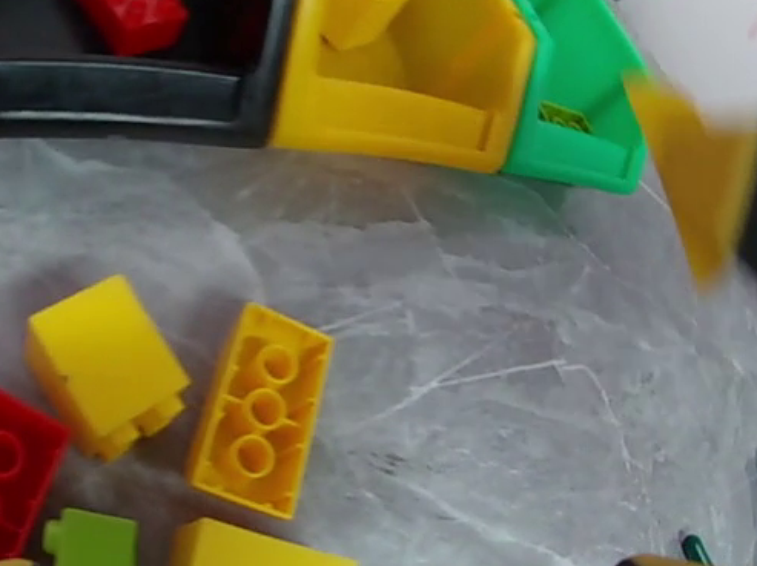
Input: If you stood in front of the camera facing into its lens, which hand would be on the side of the loose legos near (261,411): right or left?
a: right
b: left
Output: a
Input: Should a rope on the loose legos near (261,411) be pulled rightwards to centre it in the frame?
a: no
b: yes
Output: b
